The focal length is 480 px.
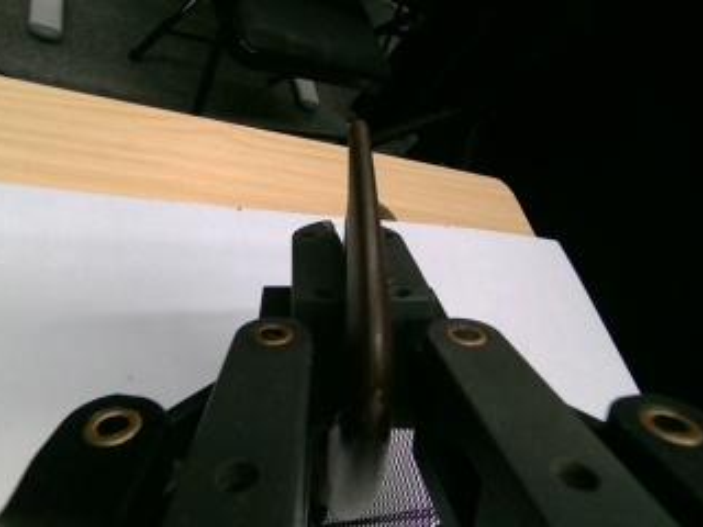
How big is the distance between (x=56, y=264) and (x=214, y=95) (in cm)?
118.8

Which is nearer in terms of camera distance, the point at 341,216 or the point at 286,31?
the point at 341,216

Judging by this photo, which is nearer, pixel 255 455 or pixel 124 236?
pixel 255 455

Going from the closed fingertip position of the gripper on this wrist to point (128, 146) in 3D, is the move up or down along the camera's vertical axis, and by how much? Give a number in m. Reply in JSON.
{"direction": "up", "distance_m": 0.083}

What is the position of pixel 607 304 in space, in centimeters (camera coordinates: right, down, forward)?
(58.5, 9.3, 114.2)

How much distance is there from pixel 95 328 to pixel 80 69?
115.4cm

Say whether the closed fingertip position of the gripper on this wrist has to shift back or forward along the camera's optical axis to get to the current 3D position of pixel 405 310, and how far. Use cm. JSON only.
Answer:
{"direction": "back", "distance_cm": 2.3}

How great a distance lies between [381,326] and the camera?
0.258 ft

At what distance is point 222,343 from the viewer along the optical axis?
0.863 ft

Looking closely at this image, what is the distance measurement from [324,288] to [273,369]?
2.6cm

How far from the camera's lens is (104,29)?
121.9 cm

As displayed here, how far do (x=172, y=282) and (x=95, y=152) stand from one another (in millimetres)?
111

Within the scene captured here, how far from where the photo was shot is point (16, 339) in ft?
0.670

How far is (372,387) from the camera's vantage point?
7.5 cm

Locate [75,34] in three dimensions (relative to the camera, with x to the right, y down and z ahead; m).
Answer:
(-0.704, -0.588, 1.155)

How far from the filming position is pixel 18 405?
0.193 meters

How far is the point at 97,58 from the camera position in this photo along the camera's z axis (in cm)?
115.7

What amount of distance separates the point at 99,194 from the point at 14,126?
0.076 meters

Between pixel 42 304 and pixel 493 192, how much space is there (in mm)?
485

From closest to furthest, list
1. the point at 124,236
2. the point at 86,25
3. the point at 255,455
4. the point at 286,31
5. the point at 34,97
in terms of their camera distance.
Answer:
the point at 255,455 < the point at 124,236 < the point at 34,97 < the point at 286,31 < the point at 86,25

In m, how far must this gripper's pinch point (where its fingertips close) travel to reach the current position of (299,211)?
0.274

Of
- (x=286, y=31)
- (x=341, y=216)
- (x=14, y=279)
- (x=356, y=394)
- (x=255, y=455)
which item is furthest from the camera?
(x=286, y=31)

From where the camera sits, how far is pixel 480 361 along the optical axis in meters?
0.073

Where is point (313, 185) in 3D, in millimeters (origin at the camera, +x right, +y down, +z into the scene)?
(-33, -66, 402)

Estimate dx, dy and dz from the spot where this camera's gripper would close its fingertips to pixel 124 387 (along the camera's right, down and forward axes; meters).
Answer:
(-0.110, 0.058, 0.109)

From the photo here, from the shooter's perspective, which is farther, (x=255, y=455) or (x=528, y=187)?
(x=528, y=187)

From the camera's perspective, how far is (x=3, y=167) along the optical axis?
10.15 inches
